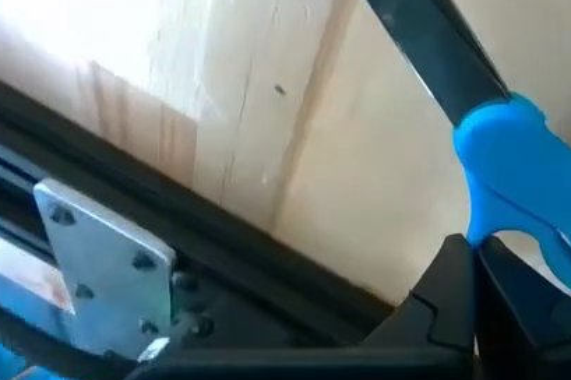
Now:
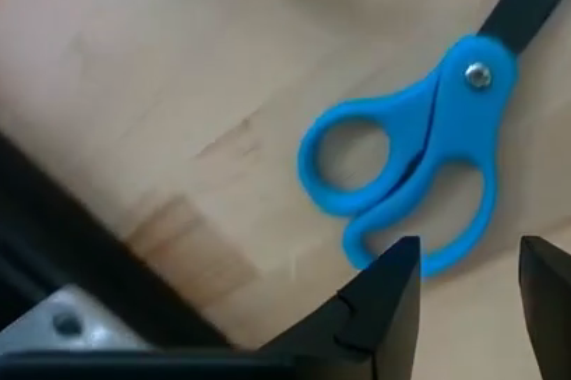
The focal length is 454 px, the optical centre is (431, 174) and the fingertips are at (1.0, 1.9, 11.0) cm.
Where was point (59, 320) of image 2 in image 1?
[52, 213]
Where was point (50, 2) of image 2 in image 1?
out of view
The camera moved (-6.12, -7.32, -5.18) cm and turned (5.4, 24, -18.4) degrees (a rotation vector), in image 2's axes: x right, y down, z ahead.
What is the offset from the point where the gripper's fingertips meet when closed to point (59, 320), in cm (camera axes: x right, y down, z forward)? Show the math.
Match in image 1: (52, 213)
Lens distortion: small
Without the rotation = (52, 213) rotated by (-5.4, -24, 18.4) degrees = (-483, 43)
Parallax in x = -483 − 59 = -542 px
Pixels from centre = -483 − 431 = -914 px
Depth = (focal length × move right − pixels from centre × move ahead) / parallax = (454 × (-6.12) − (-914) × (-5.18)) / (-542) = (-2778.48 − 4734.52) / (-542) = -7513 / (-542) = 13.9 cm
Right of the camera = (x − centre x) × depth / focal length = (59 − 431) × 13.9 / 454 = -11.4 cm
Down from the camera = (y − centre y) × depth / focal length = (320 − 174) × 13.9 / 454 = 4.5 cm
From the fingertips = (right, down, depth) − fingertips = (-11.4, 4.5, 13.9) − (1.0, 1.9, 11.0) = (-12.4, 2.6, 2.9) cm
Would closing now pinch that exact spot? no
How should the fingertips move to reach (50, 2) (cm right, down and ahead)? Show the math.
Match in image 1: out of view, so can't triangulate
Depth by eye ≈ 11.7 cm
Right of the camera = (x − centre x) × depth / focal length = (50 − 431) × 11.7 / 454 = -9.8 cm
Down from the camera = (y − centre y) × depth / focal length = (2 − 174) × 11.7 / 454 = -4.4 cm
From the fingertips = (right, down, depth) − fingertips = (-9.8, -4.4, 11.7) − (1.0, 1.9, 11.0) = (-10.8, -6.3, 0.7) cm
Would closing now pinch that exact spot? no
